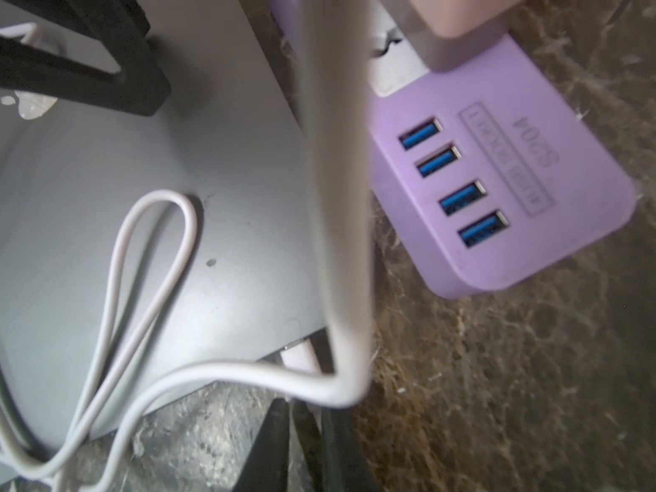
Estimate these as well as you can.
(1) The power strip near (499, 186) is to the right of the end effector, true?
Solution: Yes.
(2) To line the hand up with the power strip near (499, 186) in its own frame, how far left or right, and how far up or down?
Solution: 2.1 inches to the right / 2.7 inches up.
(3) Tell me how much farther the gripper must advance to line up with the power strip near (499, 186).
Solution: 0.6 inches.
